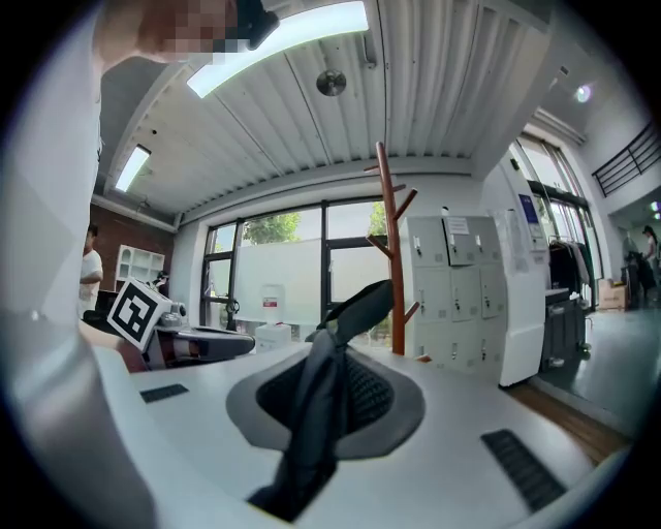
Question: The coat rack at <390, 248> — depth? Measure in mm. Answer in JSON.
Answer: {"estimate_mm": 394}

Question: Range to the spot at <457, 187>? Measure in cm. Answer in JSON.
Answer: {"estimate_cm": 163.4}

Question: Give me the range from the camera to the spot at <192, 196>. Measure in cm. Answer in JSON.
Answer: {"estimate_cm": 225.0}

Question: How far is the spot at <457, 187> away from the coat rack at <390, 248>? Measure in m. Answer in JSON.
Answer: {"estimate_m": 2.205}

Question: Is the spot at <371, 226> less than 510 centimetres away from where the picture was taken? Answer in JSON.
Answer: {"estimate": true}

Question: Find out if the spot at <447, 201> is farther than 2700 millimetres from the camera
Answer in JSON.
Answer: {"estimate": false}

